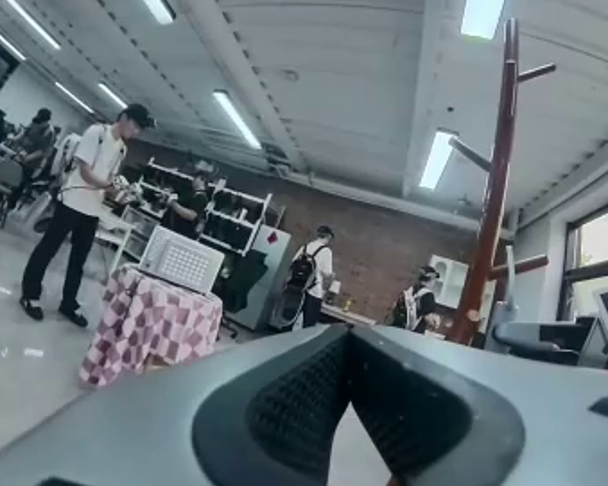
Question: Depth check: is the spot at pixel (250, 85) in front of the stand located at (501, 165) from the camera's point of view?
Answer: No.

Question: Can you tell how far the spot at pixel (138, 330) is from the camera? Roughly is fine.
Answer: 1.3 m.

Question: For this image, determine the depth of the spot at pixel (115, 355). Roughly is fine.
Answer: 1.3 m.

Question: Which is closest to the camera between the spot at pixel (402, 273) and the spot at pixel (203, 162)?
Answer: The spot at pixel (402, 273).

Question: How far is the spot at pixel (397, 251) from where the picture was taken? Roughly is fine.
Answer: 4.2 m.

